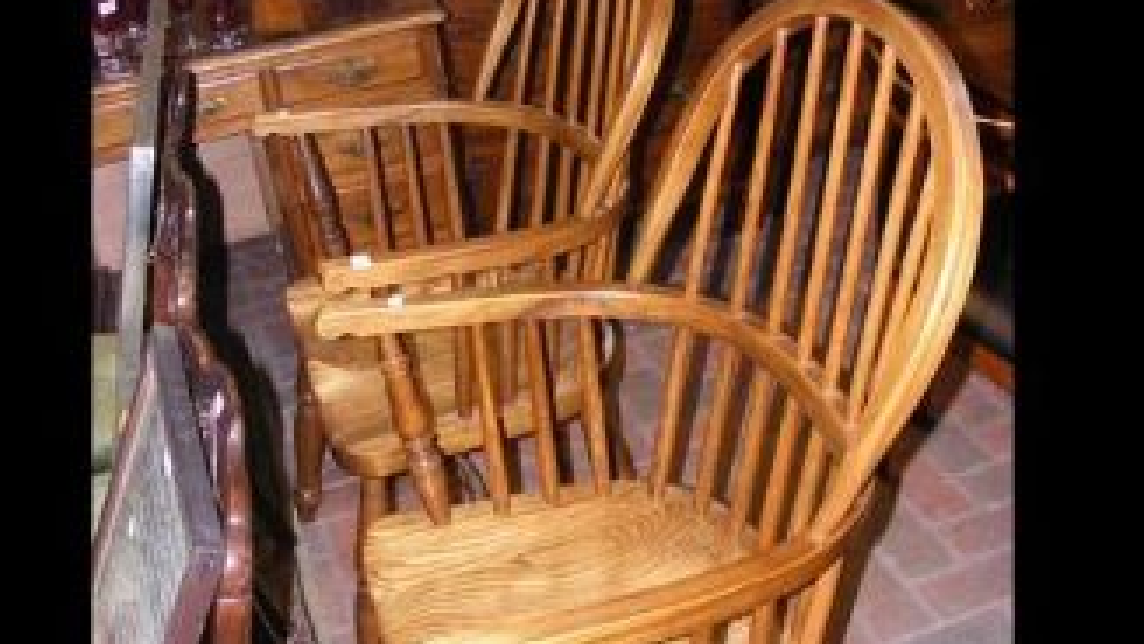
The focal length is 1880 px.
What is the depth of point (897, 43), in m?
1.45
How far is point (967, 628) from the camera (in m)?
2.19
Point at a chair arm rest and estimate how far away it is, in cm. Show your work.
Location: (596, 309)
Edge pixels: (330, 302), (841, 407)
Span in the image = sqrt((841 - 330)^2 + (407 - 302)^2) = 522 px
Physical span ≈ 45.3 cm
Depth = focal length * physical span / span in the image = 1880 * 45.3 / 522 = 163.1 cm
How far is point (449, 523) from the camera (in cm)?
174.2
